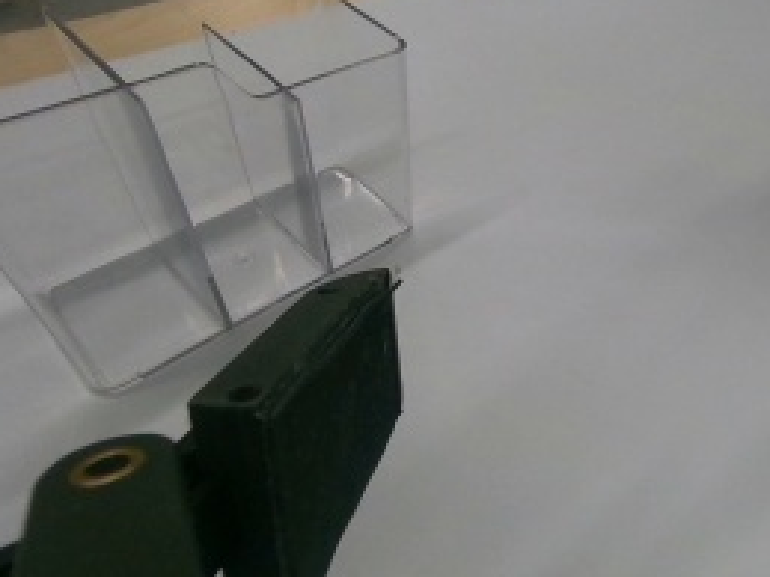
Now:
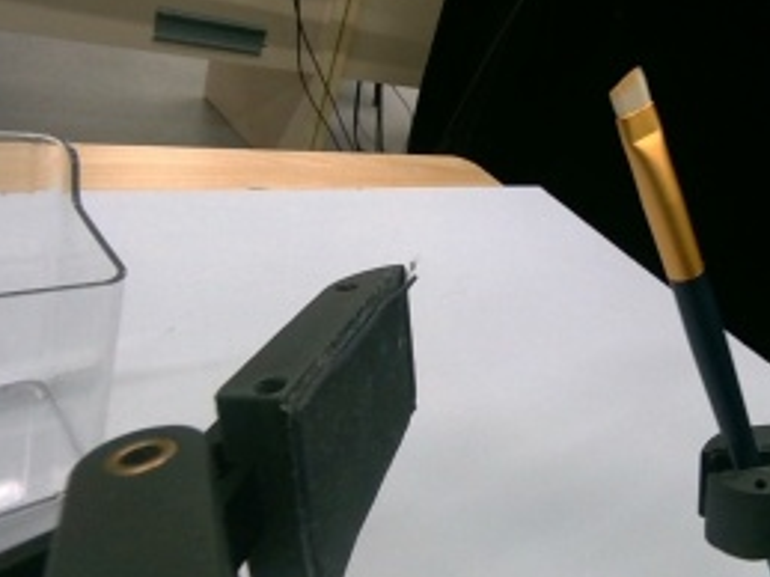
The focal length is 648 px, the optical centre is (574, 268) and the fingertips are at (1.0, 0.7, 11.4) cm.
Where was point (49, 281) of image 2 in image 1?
[328, 66]
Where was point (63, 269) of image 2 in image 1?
[340, 58]
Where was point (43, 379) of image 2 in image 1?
[341, 163]
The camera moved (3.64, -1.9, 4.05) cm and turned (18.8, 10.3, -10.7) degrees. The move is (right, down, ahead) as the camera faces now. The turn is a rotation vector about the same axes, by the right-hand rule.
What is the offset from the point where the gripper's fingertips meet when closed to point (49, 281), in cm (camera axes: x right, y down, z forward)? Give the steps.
Match in image 1: (328, 66)
Lens distortion: small
Without the rotation = (328, 66) rotated by (-18.8, -10.3, 10.7) degrees = (228, 223)
Shift in x = 228 − 49 = 179 px
Pixels from centre = 228 − 574 = -346 px
Depth = (focal length × move right − pixels from centre × move ahead) / shift = (648 × 3.64 − (-346) × 4.05) / 179 = (2358.72 − (-1401.3)) / 179 = 3760.02 / 179 = 21.0 cm
Right of the camera ≈ -17.3 cm
Down from the camera ≈ 0.4 cm
Offset = (right, down, depth) − fingertips = (-17.3, 0.4, 21.0) − (1.0, 0.7, 11.4) = (-18.3, -0.3, 9.6) cm
If I closed now, would that point be between the fingertips? no
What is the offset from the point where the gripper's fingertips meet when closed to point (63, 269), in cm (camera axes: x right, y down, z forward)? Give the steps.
Match in image 1: (340, 58)
Lens distortion: small
Without the rotation = (340, 58) rotated by (-18.8, -10.3, 10.7) degrees = (243, 219)
Shift in x = 243 − 63 = 180 px
Pixels from centre = 243 − 574 = -331 px
Depth = (focal length × move right − pixels from centre × move ahead) / shift = (648 × 3.64 − (-331) × 4.05) / 180 = (2358.72 − (-1340.55)) / 180 = 3699.27 / 180 = 20.6 cm
Right of the camera ≈ -16.4 cm
Down from the camera ≈ 0.0 cm
Offset = (right, down, depth) − fingertips = (-16.4, 0.0, 20.6) − (1.0, 0.7, 11.4) = (-17.4, -0.7, 9.2) cm
If I closed now, would that point be between the fingertips? no
